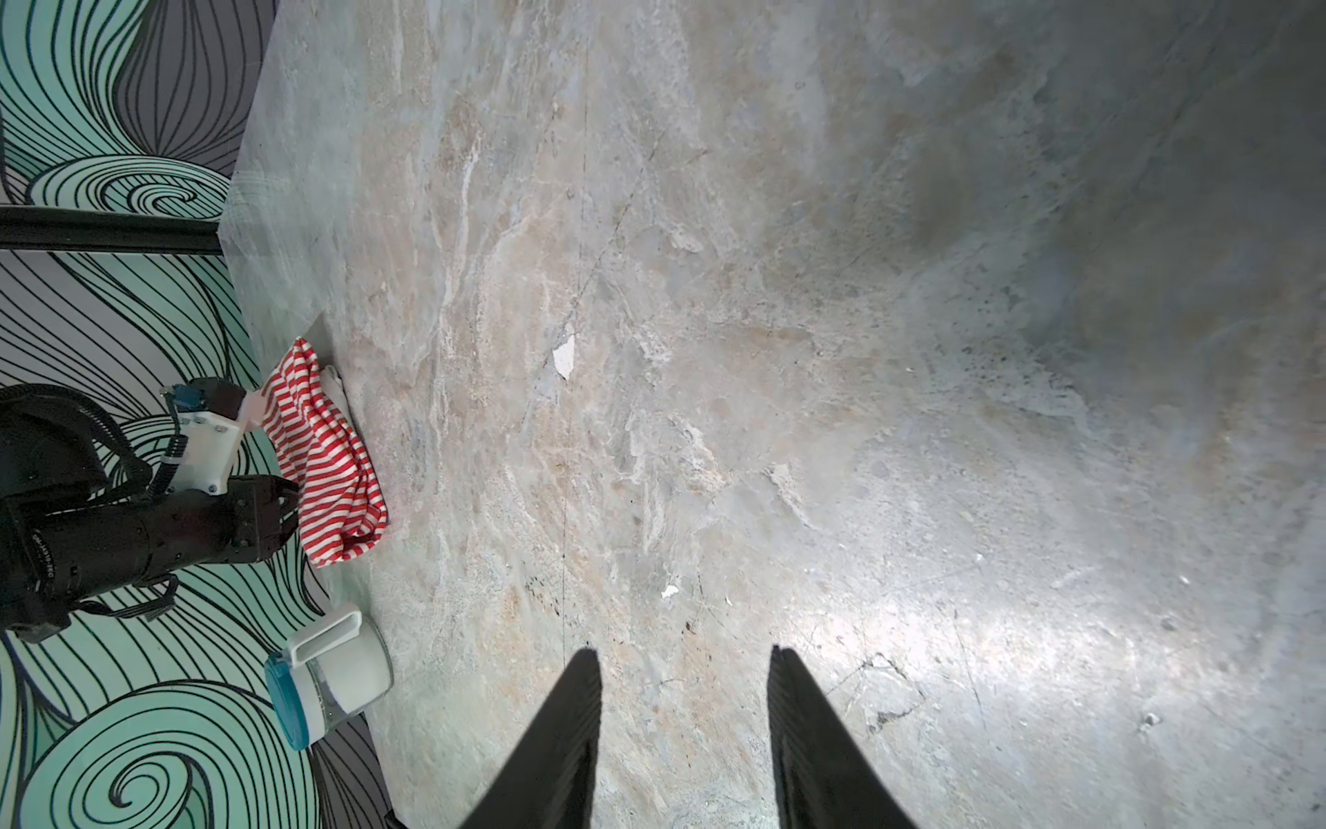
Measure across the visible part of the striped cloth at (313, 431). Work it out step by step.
Actual size: about 17.6 cm
Edges: (287, 353), (355, 556)
Size in pixels = sqrt((355 - 287)^2 + (556 - 353)^2) = 214 px
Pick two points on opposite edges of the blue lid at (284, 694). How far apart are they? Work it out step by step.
Actual size: about 8.5 cm
Edges: (270, 655), (303, 749)
Size in pixels = sqrt((303 - 270)^2 + (749 - 655)^2) = 100 px
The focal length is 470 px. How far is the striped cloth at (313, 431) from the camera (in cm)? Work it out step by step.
Depth = focal length * actual size / size in pixels = 470 * 17.6 / 214 = 38.7 cm
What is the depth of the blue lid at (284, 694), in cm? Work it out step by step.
Depth = focal length * actual size / size in pixels = 470 * 8.5 / 100 = 40.0 cm
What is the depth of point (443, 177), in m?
0.255
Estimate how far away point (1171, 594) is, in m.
0.109
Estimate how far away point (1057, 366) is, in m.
0.114
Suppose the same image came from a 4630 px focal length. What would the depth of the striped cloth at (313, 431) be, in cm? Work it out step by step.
Depth = focal length * actual size / size in pixels = 4630 * 17.6 / 214 = 380.8 cm
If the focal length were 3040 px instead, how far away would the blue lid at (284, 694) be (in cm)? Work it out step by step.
Depth = focal length * actual size / size in pixels = 3040 * 8.5 / 100 = 258.4 cm
